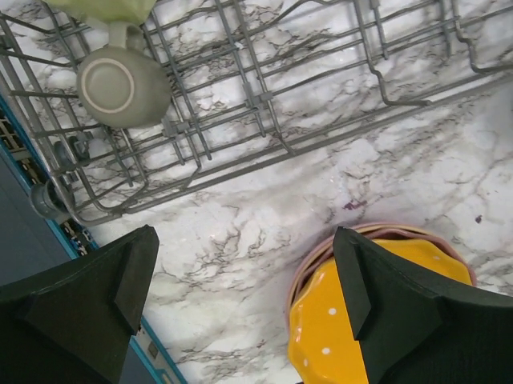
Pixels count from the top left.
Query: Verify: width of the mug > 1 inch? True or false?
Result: true
